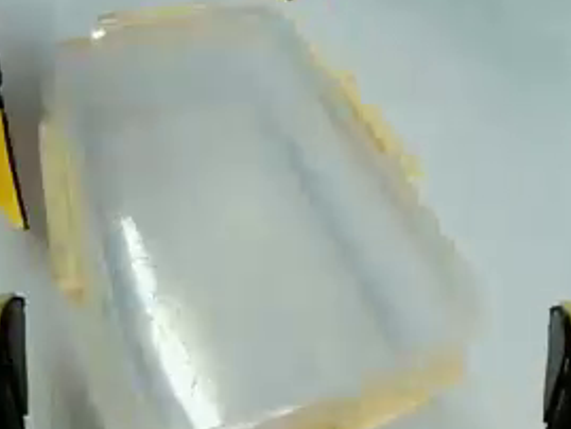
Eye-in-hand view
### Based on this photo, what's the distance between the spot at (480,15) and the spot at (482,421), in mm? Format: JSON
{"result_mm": 346}

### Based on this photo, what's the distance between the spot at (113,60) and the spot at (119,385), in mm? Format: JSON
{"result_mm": 198}

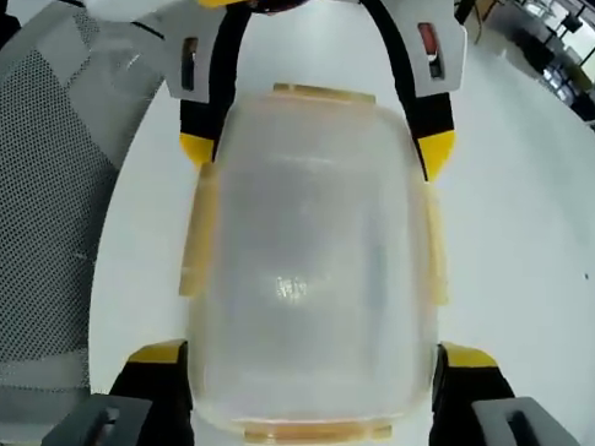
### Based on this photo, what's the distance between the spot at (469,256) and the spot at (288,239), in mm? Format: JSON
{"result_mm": 155}

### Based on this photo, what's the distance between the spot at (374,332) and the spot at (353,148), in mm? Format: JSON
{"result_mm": 145}

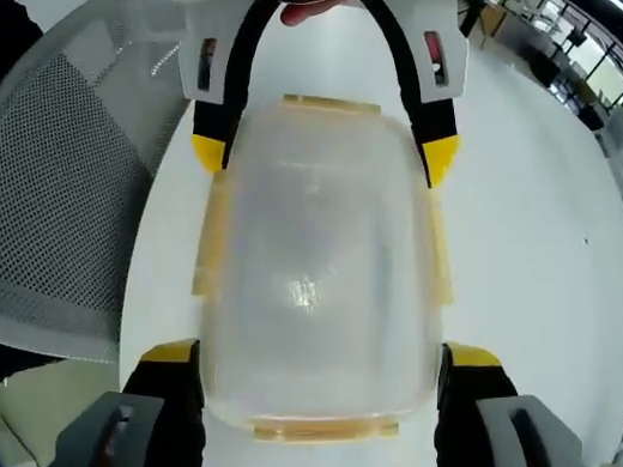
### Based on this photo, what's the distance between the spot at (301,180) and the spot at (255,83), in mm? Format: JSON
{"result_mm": 151}

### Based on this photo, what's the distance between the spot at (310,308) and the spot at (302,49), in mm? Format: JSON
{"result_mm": 324}

